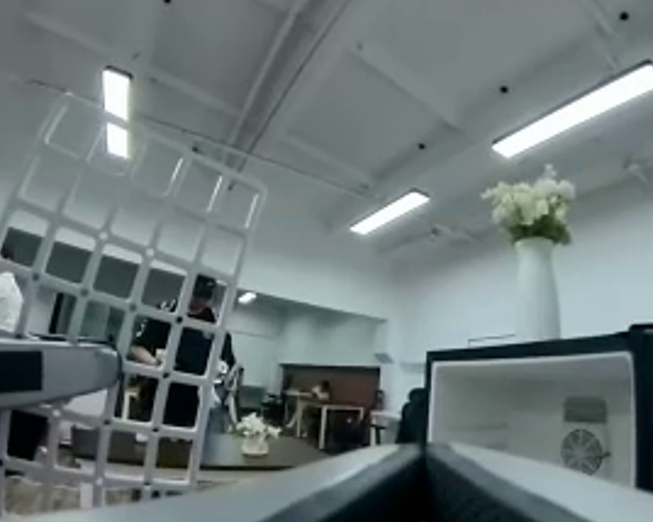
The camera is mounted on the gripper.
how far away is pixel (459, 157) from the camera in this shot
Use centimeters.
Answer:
Its depth is about 321.8 centimeters.
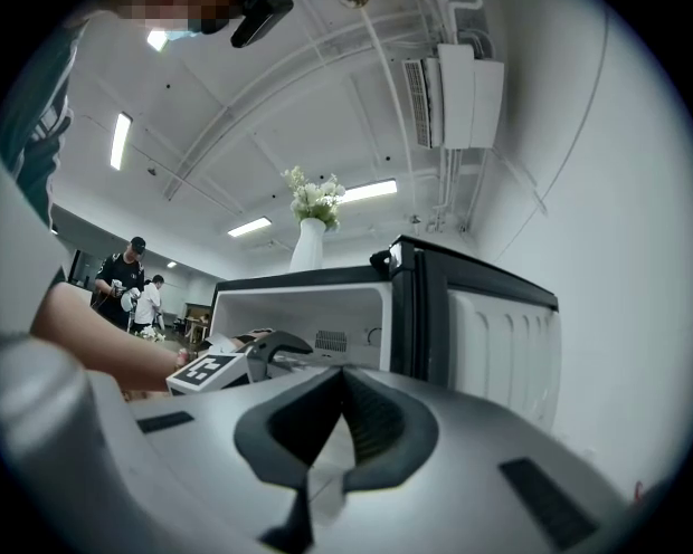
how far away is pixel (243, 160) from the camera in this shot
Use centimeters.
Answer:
Its depth is about 211.3 centimeters.
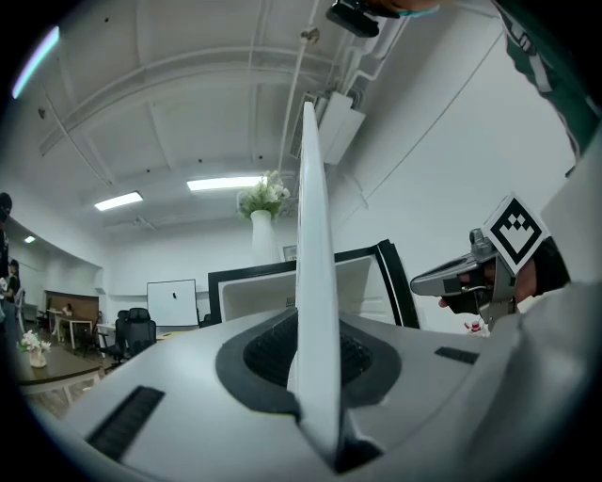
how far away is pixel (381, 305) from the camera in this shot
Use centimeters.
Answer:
Its depth is about 32.0 centimeters.
